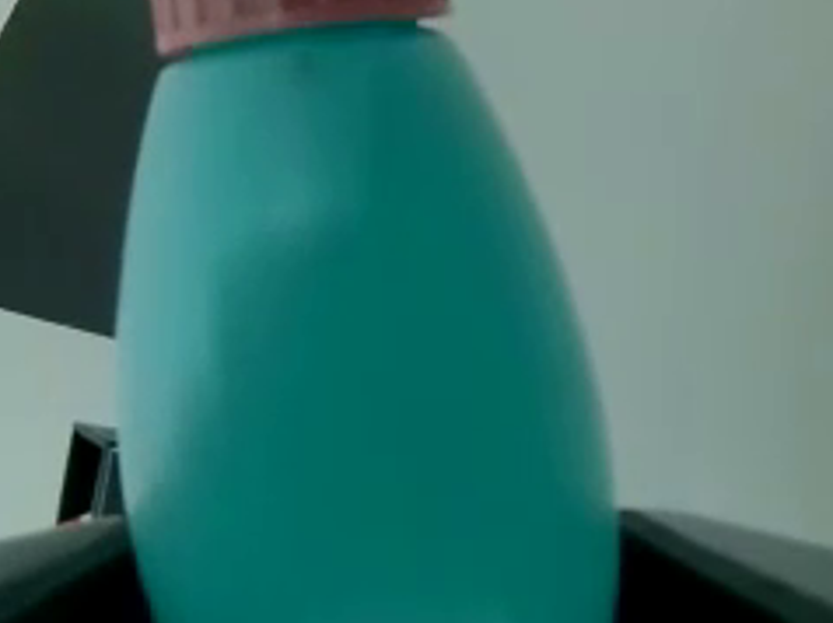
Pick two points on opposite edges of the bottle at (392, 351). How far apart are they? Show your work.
Real span ≈ 5.4 cm
Opposite edges: (121, 366), (578, 341)
Span in the image = √((578 - 121)² + (366 - 341)²) = 458 px
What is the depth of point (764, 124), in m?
0.21
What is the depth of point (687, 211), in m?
0.22
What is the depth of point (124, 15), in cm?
38.7
